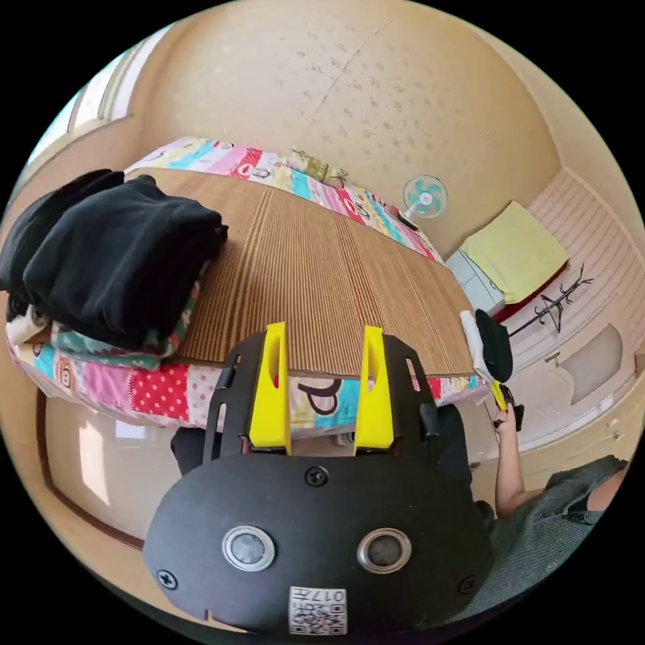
Along the camera's viewing axis, the surface at 420,260 is 122 centimetres out.
Judging by eye, the surface at 455,326 is 95 centimetres from the camera.
Comparing the surface at 344,390 and the surface at 456,182, the more distant object is the surface at 456,182.
